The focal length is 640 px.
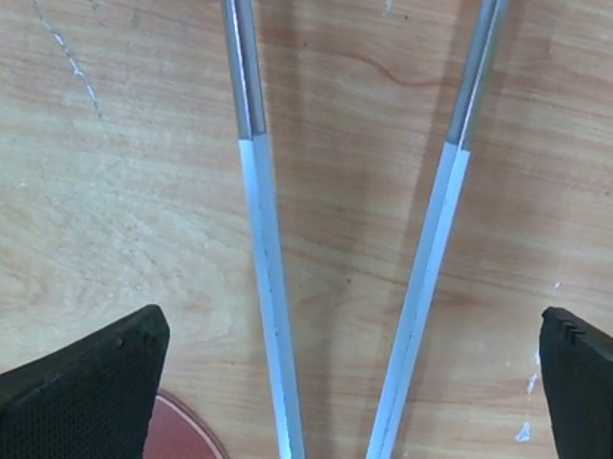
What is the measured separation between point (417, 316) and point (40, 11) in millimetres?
139

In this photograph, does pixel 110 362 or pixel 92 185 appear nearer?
pixel 110 362

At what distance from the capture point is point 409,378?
198mm

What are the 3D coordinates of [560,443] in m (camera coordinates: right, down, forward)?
(0.054, 0.046, 0.129)

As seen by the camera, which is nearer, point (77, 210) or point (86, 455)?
point (86, 455)

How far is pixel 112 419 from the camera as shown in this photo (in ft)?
0.401

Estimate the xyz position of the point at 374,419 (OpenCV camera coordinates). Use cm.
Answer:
(2.2, 6.1, 20.2)

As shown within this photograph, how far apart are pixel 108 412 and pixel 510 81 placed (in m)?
0.135

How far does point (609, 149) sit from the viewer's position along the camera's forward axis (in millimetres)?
179

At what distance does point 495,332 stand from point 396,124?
7.1 centimetres

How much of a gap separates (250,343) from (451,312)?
63mm

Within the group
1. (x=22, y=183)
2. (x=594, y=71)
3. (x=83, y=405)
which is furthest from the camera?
(x=22, y=183)

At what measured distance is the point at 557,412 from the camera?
13.0 cm

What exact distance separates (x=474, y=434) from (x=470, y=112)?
0.103 m

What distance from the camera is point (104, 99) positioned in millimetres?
189

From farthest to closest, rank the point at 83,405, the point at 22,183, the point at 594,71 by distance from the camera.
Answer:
the point at 22,183 > the point at 594,71 > the point at 83,405

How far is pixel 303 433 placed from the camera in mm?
204

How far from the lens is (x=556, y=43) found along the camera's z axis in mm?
175

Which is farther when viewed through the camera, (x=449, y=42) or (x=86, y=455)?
(x=449, y=42)

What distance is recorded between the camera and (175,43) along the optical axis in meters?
0.184

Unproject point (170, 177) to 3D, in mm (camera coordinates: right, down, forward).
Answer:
(-39, -15, 192)

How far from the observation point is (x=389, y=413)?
0.201 meters
